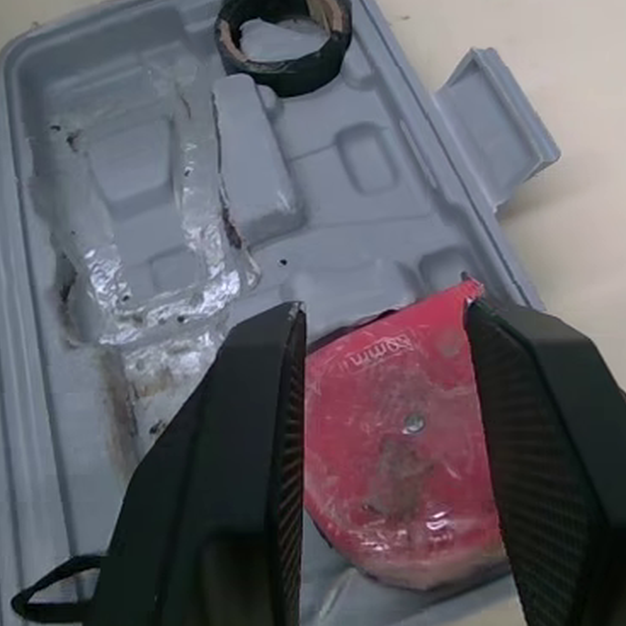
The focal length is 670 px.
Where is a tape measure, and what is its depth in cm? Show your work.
Pixel: (397, 436)
Edge pixels: (386, 315), (409, 588)
Span in the image = √((409 − 386)² + (588 − 315)²) = 274 px
Actual span ≈ 5.9 cm
Depth = focal length × actual span ÷ span in the image = 670 × 5.9 ÷ 274 = 14.4 cm
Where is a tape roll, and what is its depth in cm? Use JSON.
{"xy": [284, 28], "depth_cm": 22.7}
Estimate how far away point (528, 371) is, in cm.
7.4
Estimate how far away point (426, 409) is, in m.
0.149
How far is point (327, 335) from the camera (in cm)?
16.4
